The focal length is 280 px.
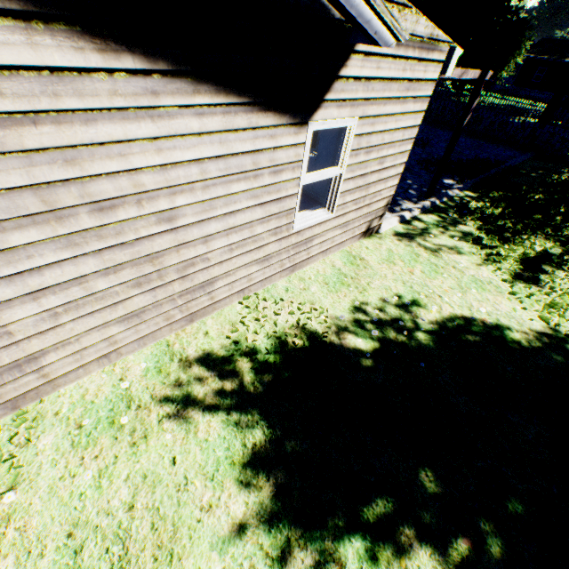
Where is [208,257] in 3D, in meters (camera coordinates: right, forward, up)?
(-0.99, 3.71, 0.35)

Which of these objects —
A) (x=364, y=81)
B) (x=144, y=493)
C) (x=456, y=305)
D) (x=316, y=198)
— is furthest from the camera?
(x=316, y=198)

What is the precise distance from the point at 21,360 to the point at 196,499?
218 centimetres

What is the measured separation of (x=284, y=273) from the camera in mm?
5152

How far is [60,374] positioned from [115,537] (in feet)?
5.73

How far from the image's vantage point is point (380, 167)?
5340 millimetres

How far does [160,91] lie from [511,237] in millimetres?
8701

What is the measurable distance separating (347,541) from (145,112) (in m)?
4.15

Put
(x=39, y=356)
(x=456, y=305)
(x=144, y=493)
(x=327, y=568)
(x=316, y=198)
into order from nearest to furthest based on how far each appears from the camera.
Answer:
(x=327, y=568)
(x=144, y=493)
(x=39, y=356)
(x=456, y=305)
(x=316, y=198)

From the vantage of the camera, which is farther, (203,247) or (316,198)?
(316,198)

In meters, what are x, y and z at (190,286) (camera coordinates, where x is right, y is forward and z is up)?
(-1.25, 3.79, -0.03)

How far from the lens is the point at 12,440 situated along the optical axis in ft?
9.48

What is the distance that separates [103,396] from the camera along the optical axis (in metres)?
3.32

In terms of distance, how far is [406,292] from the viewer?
5.32 meters

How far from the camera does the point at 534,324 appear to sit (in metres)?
5.05

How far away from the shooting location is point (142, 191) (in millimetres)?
2689

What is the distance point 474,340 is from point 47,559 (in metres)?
5.65

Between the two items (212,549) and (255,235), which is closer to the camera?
(212,549)

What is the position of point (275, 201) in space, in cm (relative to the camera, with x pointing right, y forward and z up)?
(-13, 396, 116)

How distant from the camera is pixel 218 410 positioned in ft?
11.0

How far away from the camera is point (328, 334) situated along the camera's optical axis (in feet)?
14.3

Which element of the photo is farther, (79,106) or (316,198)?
(316,198)

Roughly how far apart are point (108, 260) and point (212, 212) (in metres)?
1.21
